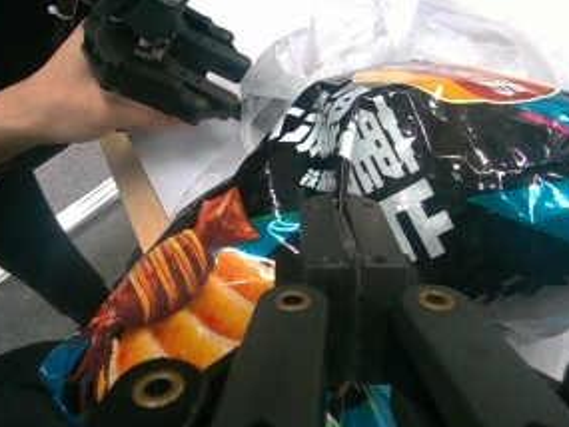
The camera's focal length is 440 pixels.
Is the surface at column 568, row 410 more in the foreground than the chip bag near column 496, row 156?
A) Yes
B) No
A
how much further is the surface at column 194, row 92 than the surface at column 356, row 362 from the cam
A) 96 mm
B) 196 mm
B
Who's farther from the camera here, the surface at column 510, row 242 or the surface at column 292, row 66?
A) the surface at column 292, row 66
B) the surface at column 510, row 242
A
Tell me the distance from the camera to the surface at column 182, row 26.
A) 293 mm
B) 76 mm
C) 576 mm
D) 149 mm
A
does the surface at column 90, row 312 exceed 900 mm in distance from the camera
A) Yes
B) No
B
